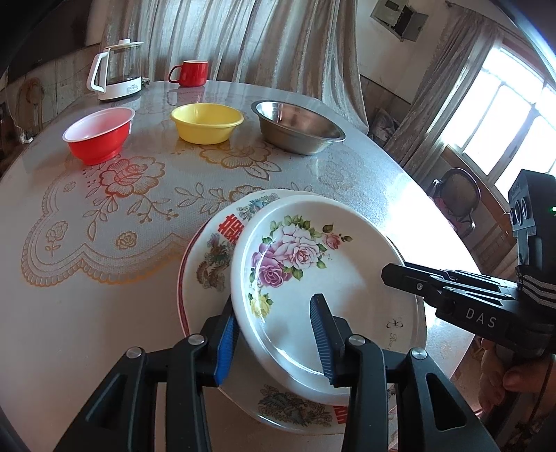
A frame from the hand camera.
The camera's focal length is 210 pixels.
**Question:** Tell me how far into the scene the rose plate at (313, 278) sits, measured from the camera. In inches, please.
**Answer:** Somewhere near 6.4 in.

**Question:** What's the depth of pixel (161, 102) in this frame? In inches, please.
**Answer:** It's 14.7 in away.

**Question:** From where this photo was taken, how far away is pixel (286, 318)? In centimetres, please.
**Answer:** Somewhere near 13.6 cm.

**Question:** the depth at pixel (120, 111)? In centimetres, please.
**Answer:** Estimated at 21.7 cm.

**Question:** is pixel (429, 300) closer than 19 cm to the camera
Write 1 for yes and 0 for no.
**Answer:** 1

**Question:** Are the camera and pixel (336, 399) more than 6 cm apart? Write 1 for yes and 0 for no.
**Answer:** 1

